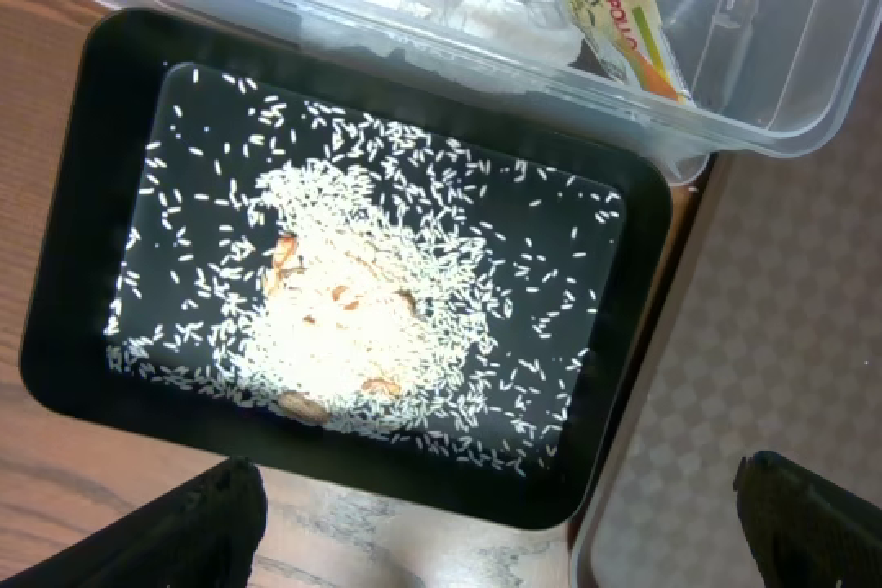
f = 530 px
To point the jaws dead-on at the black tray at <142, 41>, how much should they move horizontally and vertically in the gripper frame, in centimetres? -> Go 16.4 cm to the left and 7.1 cm up.
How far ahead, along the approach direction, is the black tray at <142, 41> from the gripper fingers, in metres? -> That'd be 0.199 m.
